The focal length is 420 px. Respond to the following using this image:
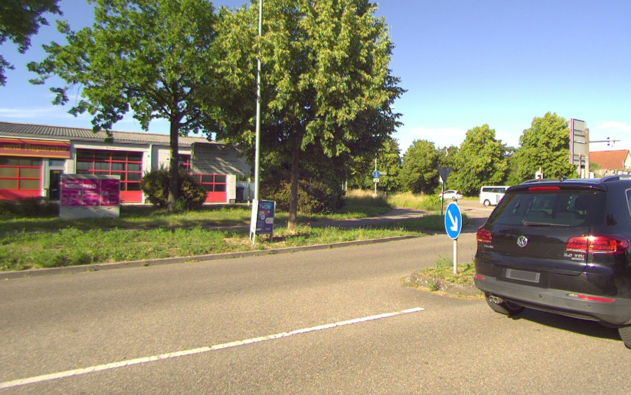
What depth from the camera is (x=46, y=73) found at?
17.5m

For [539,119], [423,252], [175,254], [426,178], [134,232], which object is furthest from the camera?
[426,178]

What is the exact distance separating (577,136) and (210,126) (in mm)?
28368

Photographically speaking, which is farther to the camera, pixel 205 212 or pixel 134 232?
pixel 205 212

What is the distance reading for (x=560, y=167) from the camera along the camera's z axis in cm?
5802

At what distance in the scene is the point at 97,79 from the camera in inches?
646

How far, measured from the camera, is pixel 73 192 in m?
16.5

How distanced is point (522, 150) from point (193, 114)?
177 ft

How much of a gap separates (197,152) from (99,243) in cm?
1258

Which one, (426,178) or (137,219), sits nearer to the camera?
(137,219)

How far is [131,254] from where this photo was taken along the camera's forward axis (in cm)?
958

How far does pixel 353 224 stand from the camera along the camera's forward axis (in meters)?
17.9

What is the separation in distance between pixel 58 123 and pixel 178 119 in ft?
64.8

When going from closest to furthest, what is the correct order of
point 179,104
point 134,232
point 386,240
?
point 134,232, point 386,240, point 179,104

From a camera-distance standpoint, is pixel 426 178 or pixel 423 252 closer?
pixel 423 252

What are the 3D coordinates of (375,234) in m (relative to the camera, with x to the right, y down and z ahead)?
(2.04, 1.19, 14.19)

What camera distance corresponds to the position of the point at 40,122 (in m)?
33.0

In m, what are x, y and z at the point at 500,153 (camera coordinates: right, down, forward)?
(30.96, -7.05, 68.80)

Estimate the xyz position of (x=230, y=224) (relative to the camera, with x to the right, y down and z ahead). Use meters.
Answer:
(-2.88, 0.89, 14.67)

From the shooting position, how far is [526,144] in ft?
200

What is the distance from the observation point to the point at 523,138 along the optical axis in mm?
61383

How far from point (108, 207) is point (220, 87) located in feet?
27.3

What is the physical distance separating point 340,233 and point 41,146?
22547mm
